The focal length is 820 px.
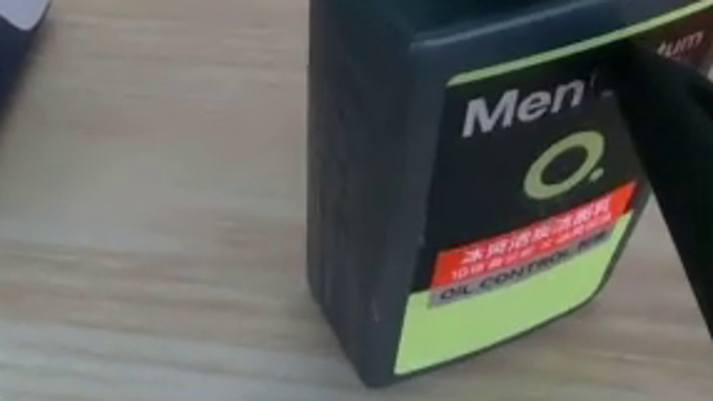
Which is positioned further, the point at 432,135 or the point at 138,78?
the point at 138,78

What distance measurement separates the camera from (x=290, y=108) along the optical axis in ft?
0.77

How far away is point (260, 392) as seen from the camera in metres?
0.18

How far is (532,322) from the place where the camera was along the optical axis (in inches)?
7.21

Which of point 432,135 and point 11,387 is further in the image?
point 11,387

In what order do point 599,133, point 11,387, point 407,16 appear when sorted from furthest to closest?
point 11,387
point 599,133
point 407,16

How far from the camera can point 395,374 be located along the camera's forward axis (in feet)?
0.58

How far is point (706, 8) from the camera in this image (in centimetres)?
12.9

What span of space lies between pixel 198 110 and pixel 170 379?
3.22 inches

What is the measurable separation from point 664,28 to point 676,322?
0.292 feet

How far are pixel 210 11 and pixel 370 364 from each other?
137mm

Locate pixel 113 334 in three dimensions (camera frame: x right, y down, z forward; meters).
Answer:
(-0.057, 0.032, 0.189)

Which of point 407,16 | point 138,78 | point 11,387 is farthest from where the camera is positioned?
point 138,78

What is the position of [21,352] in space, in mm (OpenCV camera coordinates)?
(-77, 35, 185)

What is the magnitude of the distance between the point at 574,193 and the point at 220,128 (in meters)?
0.11

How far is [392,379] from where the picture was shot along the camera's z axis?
180 mm

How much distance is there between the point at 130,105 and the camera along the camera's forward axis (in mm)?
233

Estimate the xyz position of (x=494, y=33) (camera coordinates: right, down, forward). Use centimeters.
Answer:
(1.9, -2.3, 11.3)

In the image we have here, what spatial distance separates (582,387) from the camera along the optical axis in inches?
7.36

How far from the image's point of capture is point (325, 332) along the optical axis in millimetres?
193

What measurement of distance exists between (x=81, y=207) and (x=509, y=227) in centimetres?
11.6

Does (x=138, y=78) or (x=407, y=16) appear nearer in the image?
(x=407, y=16)
